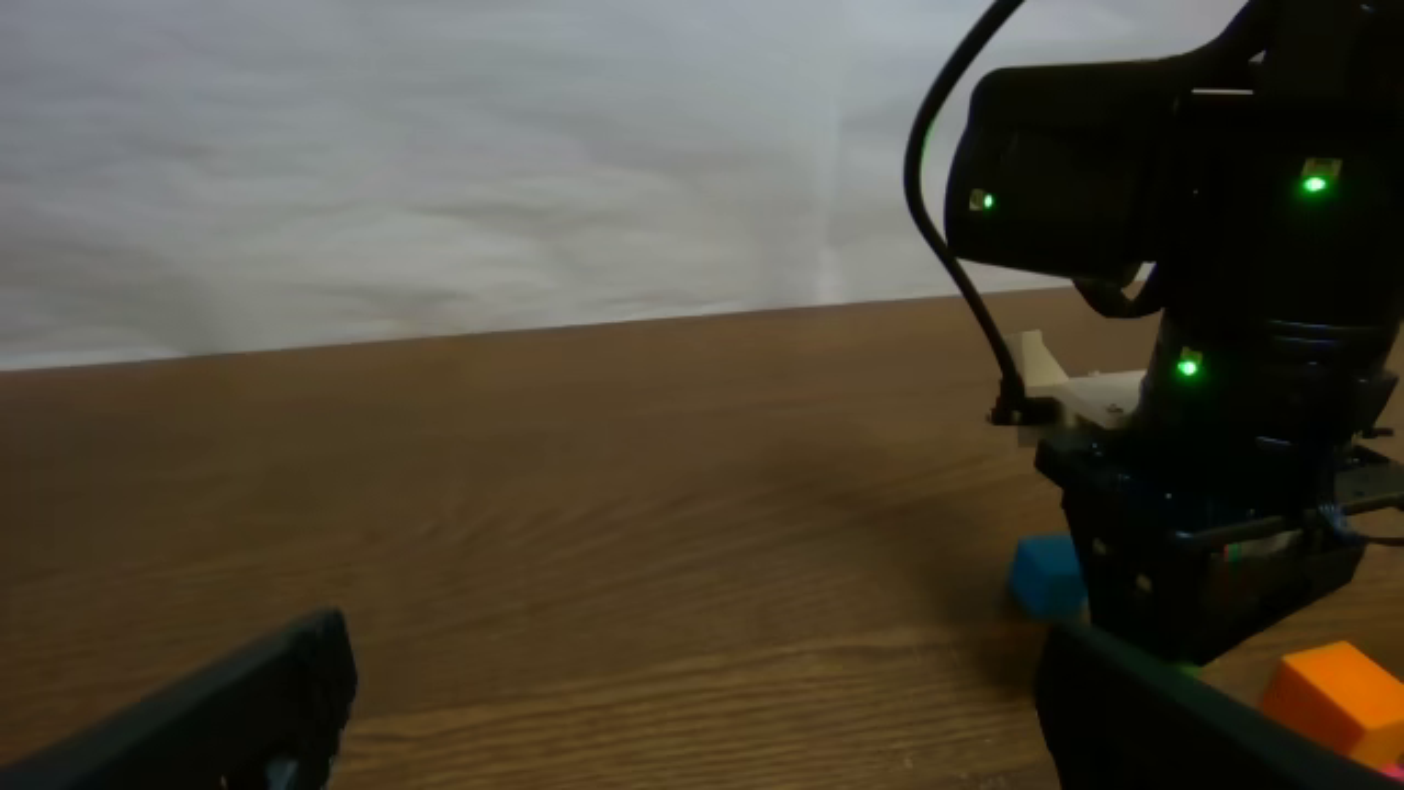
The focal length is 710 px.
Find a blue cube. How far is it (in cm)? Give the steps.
Pixel: (1045, 573)
Endpoints: (1047, 536), (1047, 619)
Size in the image = 619 - 536 = 83 px
Real size ≈ 3.9 cm
Distance = focal length · real size / size in the image = 710 · 3.9 / 83 = 33.4 cm
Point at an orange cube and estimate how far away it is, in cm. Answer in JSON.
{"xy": [1332, 694], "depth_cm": 23.4}
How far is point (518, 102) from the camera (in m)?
0.55
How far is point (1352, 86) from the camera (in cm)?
17.0
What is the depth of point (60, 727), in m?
0.29
